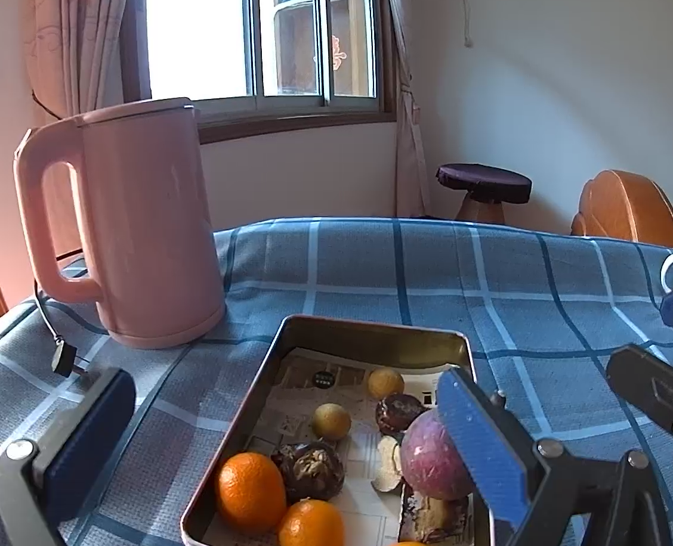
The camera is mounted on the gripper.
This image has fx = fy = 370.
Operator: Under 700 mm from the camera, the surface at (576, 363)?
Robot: yes
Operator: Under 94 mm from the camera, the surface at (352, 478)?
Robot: no
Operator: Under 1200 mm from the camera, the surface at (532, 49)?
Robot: no
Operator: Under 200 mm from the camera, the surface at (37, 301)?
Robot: no
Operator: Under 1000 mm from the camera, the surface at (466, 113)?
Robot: no
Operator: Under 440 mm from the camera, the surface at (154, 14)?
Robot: no
